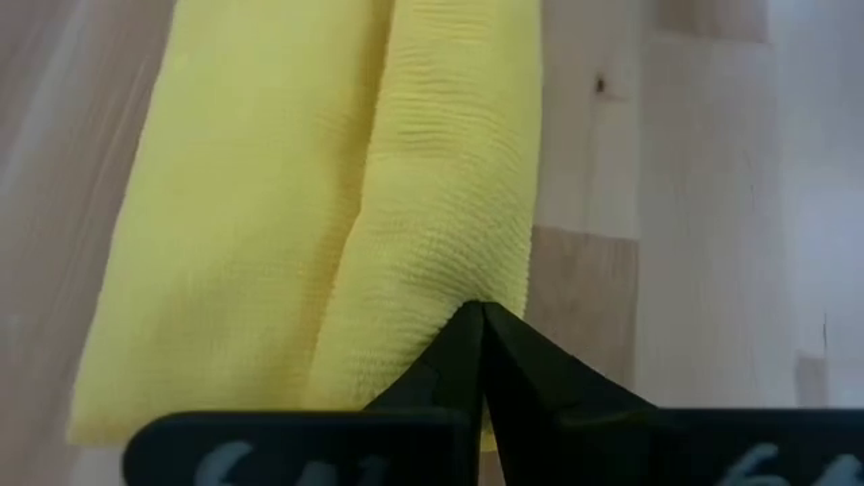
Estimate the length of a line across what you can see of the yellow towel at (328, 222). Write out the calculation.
True span ≈ 9.7 cm
Edge pixels: (118, 222), (529, 222)
Span in the image = 529 − 118 = 411 px
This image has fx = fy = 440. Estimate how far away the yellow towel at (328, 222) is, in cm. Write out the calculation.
Distance from the camera = focal length × true span / span in the image = 440 × 9.7 / 411 = 10.4 cm
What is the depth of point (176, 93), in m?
0.111
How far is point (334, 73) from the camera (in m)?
0.115
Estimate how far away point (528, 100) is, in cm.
10.9
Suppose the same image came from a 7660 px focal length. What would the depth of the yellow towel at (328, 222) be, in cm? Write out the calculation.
Distance from the camera = focal length × true span / span in the image = 7660 × 9.7 / 411 = 180.8 cm
